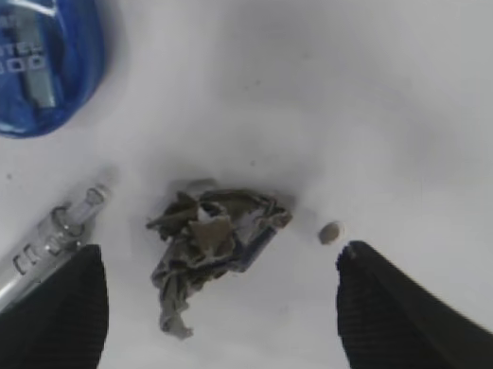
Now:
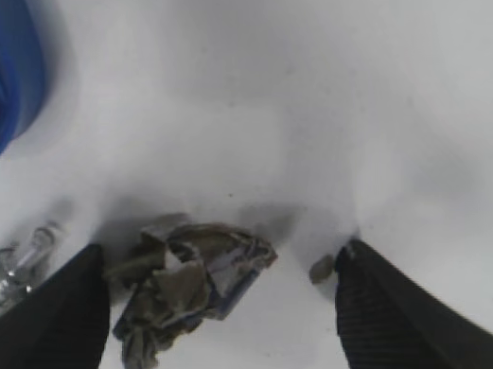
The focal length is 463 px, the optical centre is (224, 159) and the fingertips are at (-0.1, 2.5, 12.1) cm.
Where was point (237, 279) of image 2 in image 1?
[258, 232]
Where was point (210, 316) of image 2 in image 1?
[233, 268]
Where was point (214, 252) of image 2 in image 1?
[238, 212]
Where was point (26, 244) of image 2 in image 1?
[80, 202]
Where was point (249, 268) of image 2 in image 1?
[268, 223]
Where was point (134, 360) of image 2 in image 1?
[170, 300]
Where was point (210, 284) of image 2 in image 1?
[235, 239]
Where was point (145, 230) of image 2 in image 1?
[180, 190]
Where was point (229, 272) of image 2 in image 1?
[251, 228]
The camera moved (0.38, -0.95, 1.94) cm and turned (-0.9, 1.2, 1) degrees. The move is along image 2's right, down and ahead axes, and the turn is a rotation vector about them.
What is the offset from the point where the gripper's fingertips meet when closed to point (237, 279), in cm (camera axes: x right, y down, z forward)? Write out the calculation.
Match in image 1: (258, 232)
Lens distortion: small
Without the rotation = (258, 232) rotated by (0.9, -1.2, -1) degrees = (249, 224)
Disparity in y = 224 − 279 = -55 px
Pixels from centre = 224 − 159 = 65 px
Depth = (focal length × move down − pixels from centre × move ahead) ÷ disparity = (463 × (-0.95) − 65 × 1.94) ÷ (-55) = (-439.85 − 126.1) ÷ (-55) = -565.95 ÷ (-55) = 10.3 cm
Right of the camera = (x − centre x) × depth ÷ focal length = (237 − 224) × 10.3 ÷ 463 = 0.3 cm
Down from the camera = (y − centre y) × depth ÷ focal length = (279 − 159) × 10.3 ÷ 463 = 2.7 cm
From the fingertips = (right, down, depth) − fingertips = (0.3, 2.7, 10.3) − (-0.1, 2.5, 12.1) = (0.4, 0.2, -1.8) cm
Would the fingertips close on that exact spot? yes
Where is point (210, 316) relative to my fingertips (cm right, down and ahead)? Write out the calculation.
Match in image 1: (233, 268)
Lens distortion: small
Without the rotation = (233, 268) rotated by (0.9, -1.2, -1) degrees = (225, 260)
Disparity in y = 260 − 316 = -56 px
Pixels from centre = 260 − 159 = 101 px
Depth = (focal length × move down − pixels from centre × move ahead) ÷ disparity = (463 × (-0.95) − 101 × 1.94) ÷ (-56) = (-439.85 − 195.94) ÷ (-56) = -635.79 ÷ (-56) = 11.4 cm
Right of the camera = (x − centre x) × depth ÷ focal length = (210 − 224) × 11.4 ÷ 463 = -0.3 cm
Down from the camera = (y − centre y) × depth ÷ focal length = (316 − 159) × 11.4 ÷ 463 = 3.9 cm
From the fingertips = (right, down, depth) − fingertips = (-0.3, 3.9, 11.4) − (-0.1, 2.5, 12.1) = (-0.2, 1.4, -0.7) cm
Would the fingertips close on that exact spot? yes
